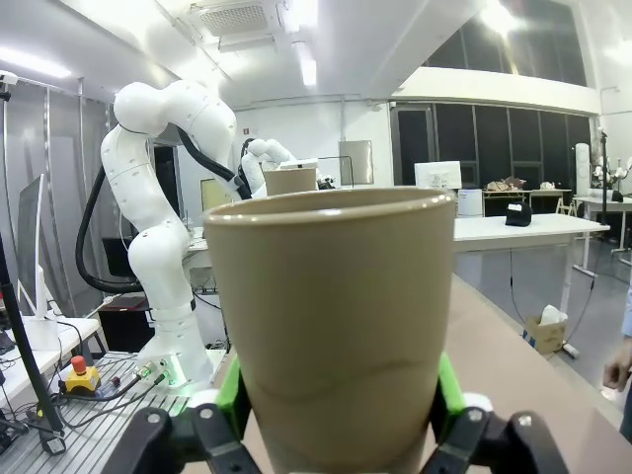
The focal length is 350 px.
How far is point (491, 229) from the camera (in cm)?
172.3
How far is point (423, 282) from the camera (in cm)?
8.6
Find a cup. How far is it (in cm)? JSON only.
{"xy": [332, 276], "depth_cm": 7.8}
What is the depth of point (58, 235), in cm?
309.7
